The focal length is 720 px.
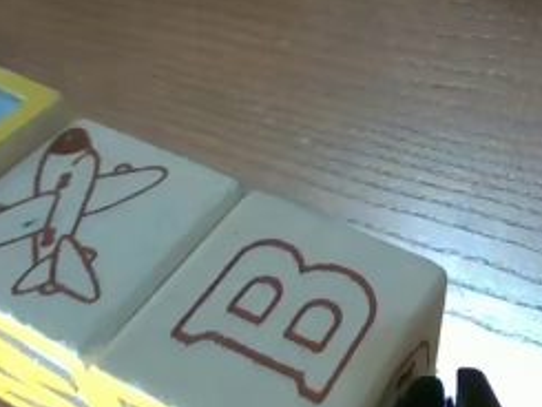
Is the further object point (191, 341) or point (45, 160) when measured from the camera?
point (45, 160)

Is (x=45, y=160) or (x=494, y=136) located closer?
(x=45, y=160)

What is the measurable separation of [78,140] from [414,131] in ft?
0.41

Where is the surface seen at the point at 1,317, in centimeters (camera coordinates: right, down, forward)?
(-3.1, 1.3, 9.4)

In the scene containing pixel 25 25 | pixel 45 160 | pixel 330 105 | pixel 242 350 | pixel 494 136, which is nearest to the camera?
pixel 242 350

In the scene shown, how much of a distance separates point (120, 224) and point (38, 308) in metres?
0.01

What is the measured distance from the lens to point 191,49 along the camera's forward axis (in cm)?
25.2

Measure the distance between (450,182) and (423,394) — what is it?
5.38 inches

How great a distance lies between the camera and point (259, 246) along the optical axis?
0.313ft

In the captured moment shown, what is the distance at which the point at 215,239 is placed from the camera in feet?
0.32

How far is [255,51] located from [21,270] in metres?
0.16

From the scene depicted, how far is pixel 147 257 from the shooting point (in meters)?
0.10

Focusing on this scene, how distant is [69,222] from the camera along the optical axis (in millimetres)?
102

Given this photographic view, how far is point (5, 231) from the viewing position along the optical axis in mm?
102

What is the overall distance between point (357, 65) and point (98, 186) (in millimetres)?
132

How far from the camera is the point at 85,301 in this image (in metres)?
0.09

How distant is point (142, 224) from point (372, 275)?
31 millimetres

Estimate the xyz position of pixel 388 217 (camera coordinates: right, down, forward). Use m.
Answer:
(0.037, 0.005, 0.225)

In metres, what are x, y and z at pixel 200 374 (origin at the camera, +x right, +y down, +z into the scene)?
(-0.007, 0.019, 0.083)

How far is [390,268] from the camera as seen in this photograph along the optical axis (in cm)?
9.1

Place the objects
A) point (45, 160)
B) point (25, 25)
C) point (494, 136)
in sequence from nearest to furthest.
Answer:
point (45, 160), point (494, 136), point (25, 25)

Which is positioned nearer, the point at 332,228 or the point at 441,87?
the point at 332,228

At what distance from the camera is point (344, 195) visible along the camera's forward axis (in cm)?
23.2
